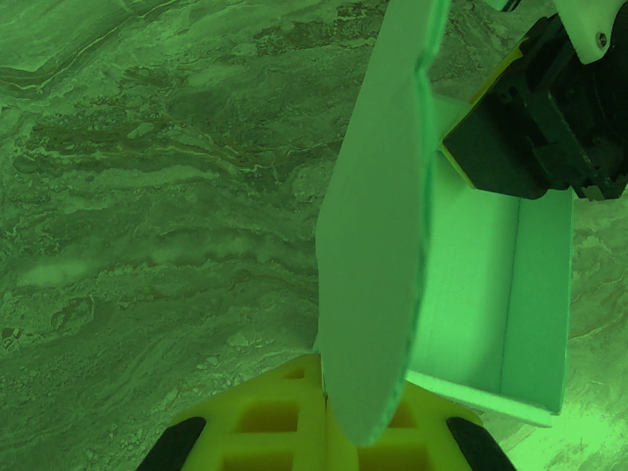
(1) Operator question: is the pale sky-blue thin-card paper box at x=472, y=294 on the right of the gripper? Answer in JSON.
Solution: {"result": true}
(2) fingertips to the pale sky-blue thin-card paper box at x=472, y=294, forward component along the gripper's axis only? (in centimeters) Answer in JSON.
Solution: {"result_cm": 11.3}
